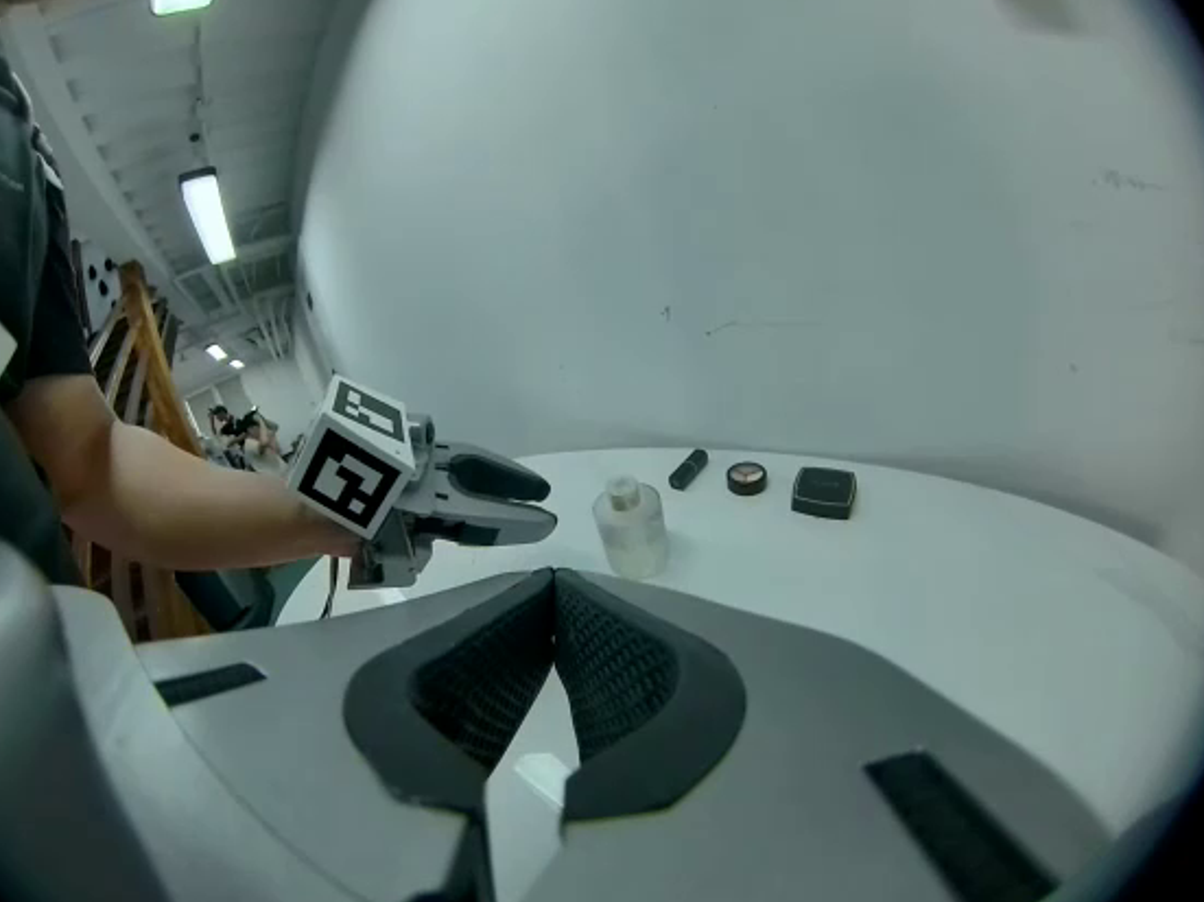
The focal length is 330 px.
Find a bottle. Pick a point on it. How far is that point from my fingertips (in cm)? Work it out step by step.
Where the fingertips would meet: at (539, 570), depth ~ 10.7 cm
Bottle: at (628, 523), depth ~ 29.6 cm
Forward = object depth - fingertip depth = 29.6 - 10.7 = 18.9 cm
Right of the fingertips ~ 7.0 cm
Down from the fingertips ~ 4.7 cm
Distance = sqrt(forward**2 + right**2 + down**2) = sqrt(18.9**2 + 7.0**2 + 4.7**2) = 20.7 cm
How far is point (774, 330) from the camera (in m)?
0.358
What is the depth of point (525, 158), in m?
0.480
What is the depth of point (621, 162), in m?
0.386
